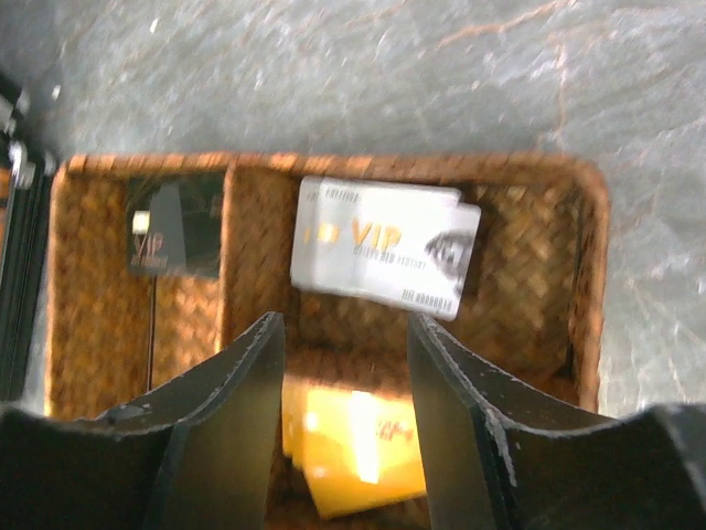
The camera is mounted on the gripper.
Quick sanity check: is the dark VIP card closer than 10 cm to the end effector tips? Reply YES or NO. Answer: NO
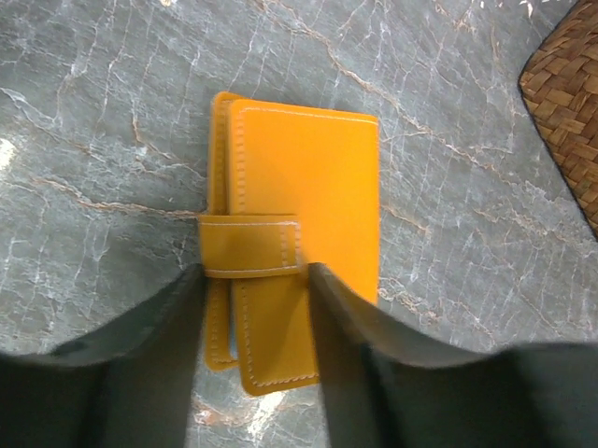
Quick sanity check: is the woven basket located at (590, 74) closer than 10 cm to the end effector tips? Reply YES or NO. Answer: NO
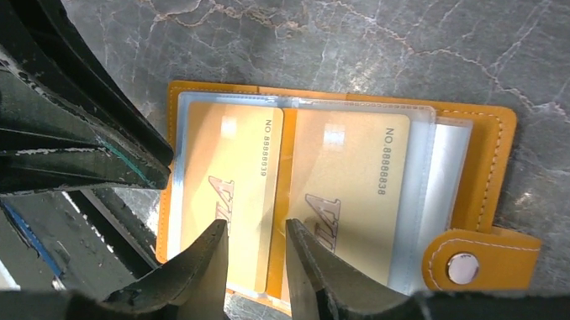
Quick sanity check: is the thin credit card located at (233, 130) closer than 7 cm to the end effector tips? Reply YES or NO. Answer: YES
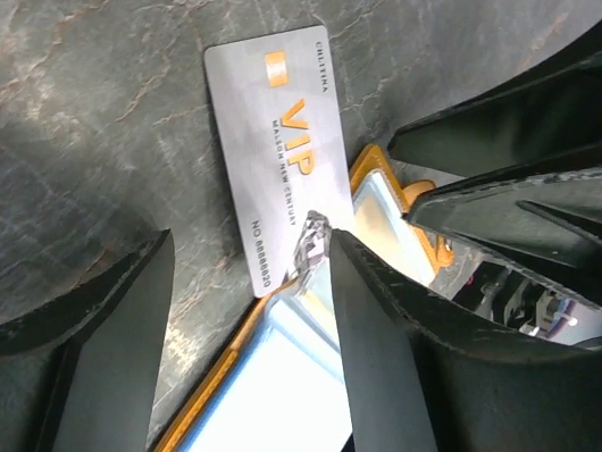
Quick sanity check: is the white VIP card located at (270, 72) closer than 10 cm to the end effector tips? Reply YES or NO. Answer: YES
